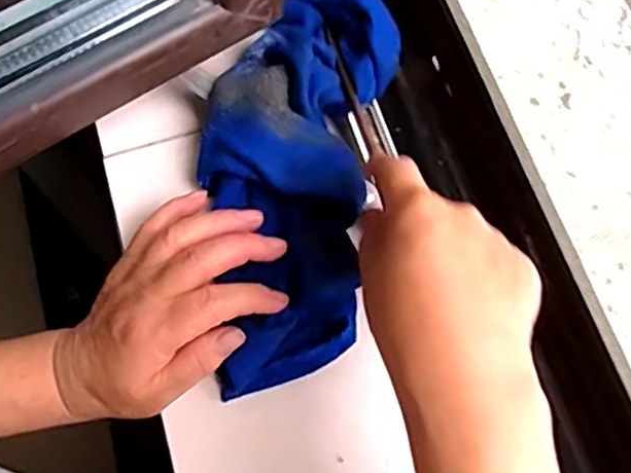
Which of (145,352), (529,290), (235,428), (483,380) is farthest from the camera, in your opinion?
(235,428)

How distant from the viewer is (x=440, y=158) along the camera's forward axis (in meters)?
0.401

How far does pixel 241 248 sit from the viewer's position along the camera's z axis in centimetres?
34.9

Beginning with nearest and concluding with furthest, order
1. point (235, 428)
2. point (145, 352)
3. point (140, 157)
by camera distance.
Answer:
point (145, 352), point (235, 428), point (140, 157)

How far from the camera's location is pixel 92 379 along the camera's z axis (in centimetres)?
35.6

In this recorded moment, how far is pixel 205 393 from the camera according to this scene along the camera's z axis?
1.250 ft

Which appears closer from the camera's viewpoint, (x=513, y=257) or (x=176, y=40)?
(x=513, y=257)

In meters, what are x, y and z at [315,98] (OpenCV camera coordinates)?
(0.000, -0.082, 0.400)

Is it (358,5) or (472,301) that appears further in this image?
(358,5)

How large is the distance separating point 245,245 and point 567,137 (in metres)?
0.235

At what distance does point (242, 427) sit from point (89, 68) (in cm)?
21.0

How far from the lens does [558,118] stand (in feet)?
1.482

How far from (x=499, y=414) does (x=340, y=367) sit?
0.458 feet

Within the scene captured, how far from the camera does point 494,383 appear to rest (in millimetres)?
258

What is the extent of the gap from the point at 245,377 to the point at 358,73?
187 millimetres

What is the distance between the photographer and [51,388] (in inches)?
14.35

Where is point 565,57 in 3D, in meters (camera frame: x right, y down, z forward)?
(0.173, -0.125, 0.472)

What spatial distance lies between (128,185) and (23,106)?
0.303 ft

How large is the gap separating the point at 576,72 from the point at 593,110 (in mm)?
30

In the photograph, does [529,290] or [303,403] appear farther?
[303,403]

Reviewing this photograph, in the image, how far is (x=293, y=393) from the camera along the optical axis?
0.382 metres

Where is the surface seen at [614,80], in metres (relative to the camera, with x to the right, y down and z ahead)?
(0.208, -0.109, 0.477)

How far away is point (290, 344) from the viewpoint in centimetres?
38.0
